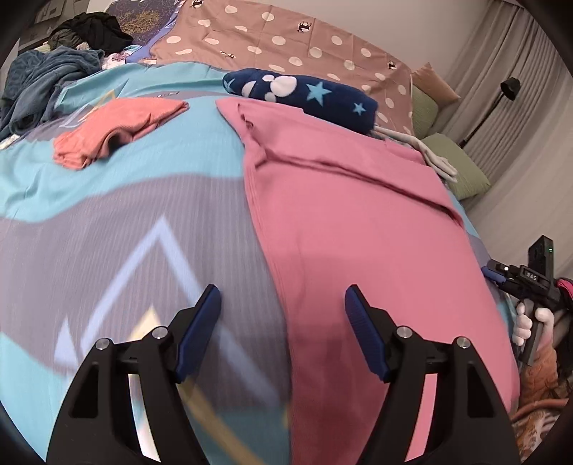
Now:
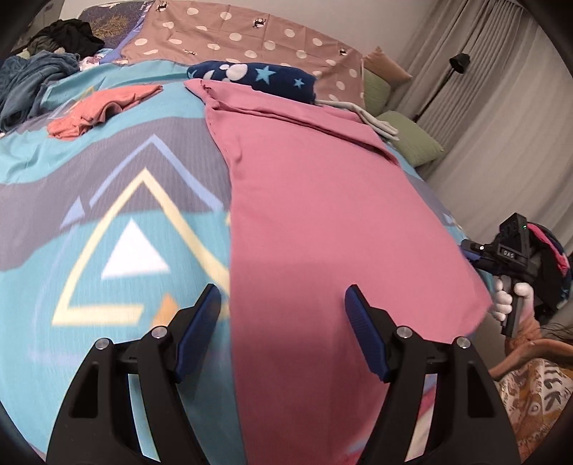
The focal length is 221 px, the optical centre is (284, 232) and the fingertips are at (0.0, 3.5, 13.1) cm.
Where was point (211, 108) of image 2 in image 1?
[254, 165]
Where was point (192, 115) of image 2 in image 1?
[224, 171]
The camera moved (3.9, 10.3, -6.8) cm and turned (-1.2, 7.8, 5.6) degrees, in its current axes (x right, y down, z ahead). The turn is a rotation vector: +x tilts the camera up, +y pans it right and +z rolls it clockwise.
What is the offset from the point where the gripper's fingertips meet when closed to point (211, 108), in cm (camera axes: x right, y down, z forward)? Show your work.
In image 1: (254, 165)
Lens distortion: too large to triangulate
Depth by eye ≈ 24.4 cm
Right of the camera ≈ -9.5 cm
Down from the camera ≈ -16.2 cm
Offset = (right, down, depth) − fingertips = (-9.5, -16.2, 24.4) − (0.0, 3.5, 13.1) = (-9.5, -19.7, 11.3) cm
Between the fingers? no
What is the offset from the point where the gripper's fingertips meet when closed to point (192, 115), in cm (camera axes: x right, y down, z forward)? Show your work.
In image 1: (224, 171)
Lens distortion: too large to triangulate
Depth by eye ≈ 24.0 cm
Right of the camera ≈ -12.0 cm
Down from the camera ≈ -15.2 cm
Offset = (right, down, depth) − fingertips = (-12.0, -15.2, 24.0) − (0.0, 3.5, 13.1) = (-12.0, -18.7, 10.9) cm
Between the fingers? no
